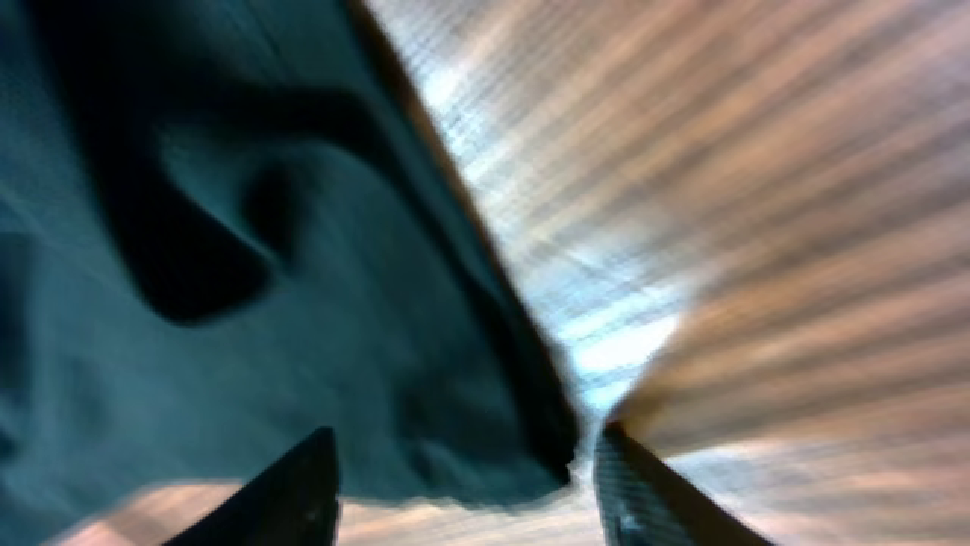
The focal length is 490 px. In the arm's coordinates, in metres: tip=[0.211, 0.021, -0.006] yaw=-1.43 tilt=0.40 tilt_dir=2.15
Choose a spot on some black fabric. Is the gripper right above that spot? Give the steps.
Black fabric: pixel (258, 296)
Where the gripper would land: (487, 434)
Error right in the image ≈ -0.051 m
Error up in the image ≈ 0.020 m
Image right, in the arm's axes = (cos(yaw), sin(yaw)) = (cos(-1.43), sin(-1.43)) = (0.140, -0.990)
Image up, in the arm's axes = (-sin(yaw), cos(yaw)) = (0.990, 0.140)
Move = error right × image right + error up × image up = -0.051 × (0.140, -0.990) + 0.020 × (0.990, 0.140) = (0.013, 0.053) m
Target = tip + move = (0.211, 0.021) + (0.013, 0.053) = (0.224, 0.074) m
Distance to move = √(0.013² + 0.053²) = 0.055 m
Lined up (within 0.02 m)? 0.055 ≥ 0.02, so no
